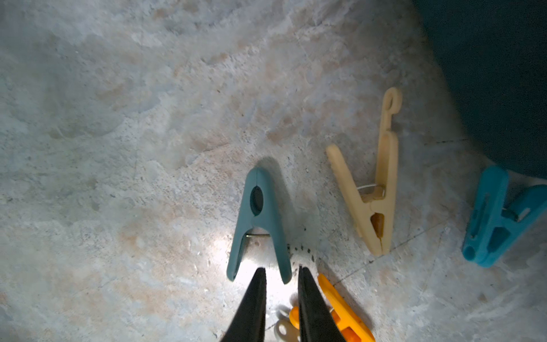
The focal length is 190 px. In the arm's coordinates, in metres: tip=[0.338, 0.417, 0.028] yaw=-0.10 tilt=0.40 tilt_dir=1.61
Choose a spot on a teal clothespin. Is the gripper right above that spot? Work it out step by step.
Teal clothespin: at (260, 219)
Going straight down, the gripper lands at: (278, 266)
Error right in the picture ≈ -0.011 m
Error up in the picture ≈ 0.025 m
Picture right, in the arm's axes = (cos(yaw), sin(yaw)) = (cos(-0.10), sin(-0.10)) = (0.995, -0.100)
Picture up, in the arm's axes = (-sin(yaw), cos(yaw)) = (0.100, 0.995)
Move = error right × picture right + error up × picture up = -0.011 × (0.995, -0.100) + 0.025 × (0.100, 0.995) = (-0.008, 0.026) m
New position = tip + move = (0.338, 0.417) + (-0.008, 0.026) = (0.330, 0.443) m
Length of the move = √((-0.008)² + 0.026²) = 0.027 m
Lined up (within 0.02 m)? 0.027 ≥ 0.02, so no
